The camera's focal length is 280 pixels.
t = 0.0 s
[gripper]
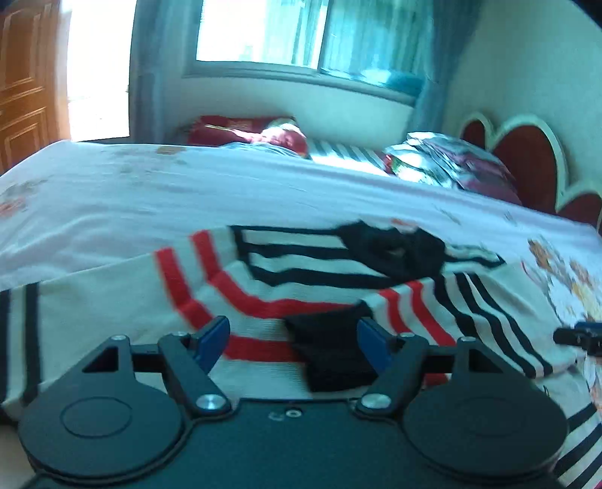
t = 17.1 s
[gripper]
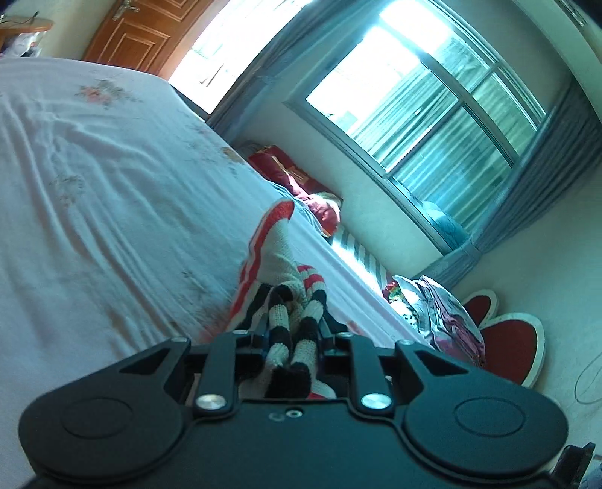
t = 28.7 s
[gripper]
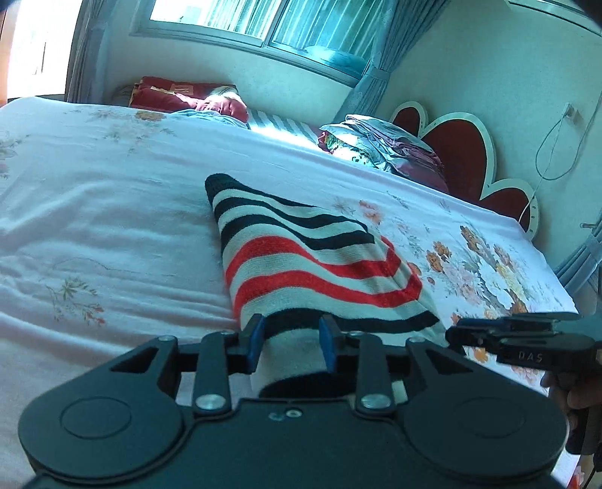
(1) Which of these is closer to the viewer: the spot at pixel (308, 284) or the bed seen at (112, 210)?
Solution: the spot at pixel (308, 284)
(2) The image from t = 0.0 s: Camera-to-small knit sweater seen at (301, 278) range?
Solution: about 0.267 m
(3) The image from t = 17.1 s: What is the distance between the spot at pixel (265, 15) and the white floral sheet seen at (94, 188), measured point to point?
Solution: about 3.905 m
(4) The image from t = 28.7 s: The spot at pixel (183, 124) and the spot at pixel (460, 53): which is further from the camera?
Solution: the spot at pixel (460, 53)
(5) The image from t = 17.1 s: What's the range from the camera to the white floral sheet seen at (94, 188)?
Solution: about 0.250 m
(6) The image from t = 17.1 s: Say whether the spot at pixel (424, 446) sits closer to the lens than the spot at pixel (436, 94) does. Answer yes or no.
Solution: yes
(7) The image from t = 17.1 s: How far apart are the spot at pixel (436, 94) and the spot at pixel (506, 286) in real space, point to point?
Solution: about 1.536 m
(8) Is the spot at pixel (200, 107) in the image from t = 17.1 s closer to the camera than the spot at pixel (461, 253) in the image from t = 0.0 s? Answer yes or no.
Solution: no
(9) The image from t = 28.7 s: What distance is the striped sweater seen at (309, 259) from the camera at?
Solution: about 0.233 m
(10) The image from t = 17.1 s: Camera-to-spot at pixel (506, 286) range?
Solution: about 1.694 m
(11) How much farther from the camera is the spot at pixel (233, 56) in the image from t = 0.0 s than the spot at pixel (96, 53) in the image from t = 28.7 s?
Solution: 0.606 m
